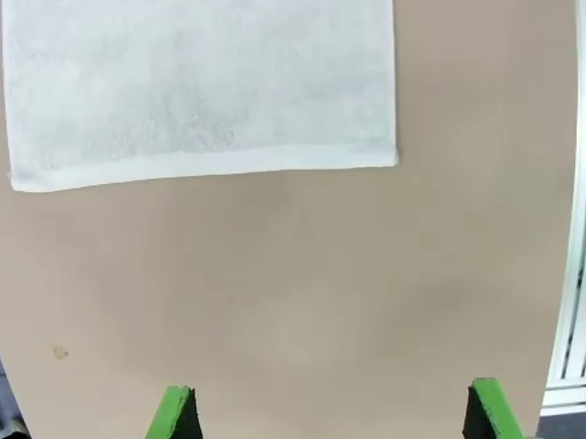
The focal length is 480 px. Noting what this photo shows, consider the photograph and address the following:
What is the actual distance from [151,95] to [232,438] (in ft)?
1.11

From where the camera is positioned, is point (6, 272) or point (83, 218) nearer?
point (83, 218)

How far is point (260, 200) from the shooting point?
1.279 feet

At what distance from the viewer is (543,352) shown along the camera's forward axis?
0.39 metres

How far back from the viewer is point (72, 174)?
408 mm

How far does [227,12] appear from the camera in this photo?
353 millimetres

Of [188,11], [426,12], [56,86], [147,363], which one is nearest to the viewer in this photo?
[426,12]

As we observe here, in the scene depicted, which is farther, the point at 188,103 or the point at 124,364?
the point at 124,364

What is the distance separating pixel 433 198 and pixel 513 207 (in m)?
0.07

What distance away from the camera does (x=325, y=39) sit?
1.146ft

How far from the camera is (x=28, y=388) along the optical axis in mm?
491

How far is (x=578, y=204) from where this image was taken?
482mm

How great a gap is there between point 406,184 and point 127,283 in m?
0.26

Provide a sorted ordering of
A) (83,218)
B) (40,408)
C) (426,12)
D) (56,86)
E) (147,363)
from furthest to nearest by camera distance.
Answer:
1. (40,408)
2. (147,363)
3. (83,218)
4. (56,86)
5. (426,12)

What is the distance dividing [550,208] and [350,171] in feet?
0.55

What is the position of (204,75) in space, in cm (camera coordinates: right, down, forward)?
(-7.0, -11.4, 36.9)

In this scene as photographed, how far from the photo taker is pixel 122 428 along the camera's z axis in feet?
1.58

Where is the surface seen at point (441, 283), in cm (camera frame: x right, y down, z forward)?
(12.2, 5.2, 38.6)

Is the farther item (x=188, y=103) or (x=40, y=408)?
(x=40, y=408)

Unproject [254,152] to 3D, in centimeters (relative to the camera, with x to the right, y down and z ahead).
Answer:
(-3.1, -5.3, 38.0)

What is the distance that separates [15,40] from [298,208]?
31.1cm

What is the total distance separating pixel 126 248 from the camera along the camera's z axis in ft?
1.38

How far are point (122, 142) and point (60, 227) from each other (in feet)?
0.35
